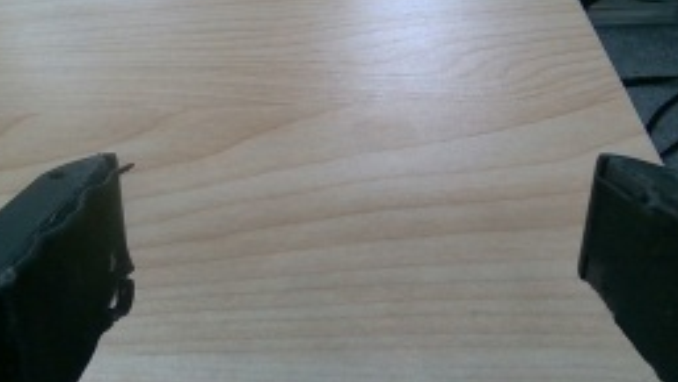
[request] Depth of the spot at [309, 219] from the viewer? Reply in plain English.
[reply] Maybe 15.7 cm.
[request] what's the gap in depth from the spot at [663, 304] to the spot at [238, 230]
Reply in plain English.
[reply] That's about 7.6 cm.
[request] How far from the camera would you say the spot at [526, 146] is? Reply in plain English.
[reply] About 17.1 cm from the camera.
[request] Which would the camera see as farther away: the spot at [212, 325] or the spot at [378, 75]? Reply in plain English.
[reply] the spot at [378, 75]
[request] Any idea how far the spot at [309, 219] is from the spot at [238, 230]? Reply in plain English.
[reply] My estimate is 1.9 cm.
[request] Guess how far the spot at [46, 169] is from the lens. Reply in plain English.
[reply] It's roughly 17.4 cm from the lens.
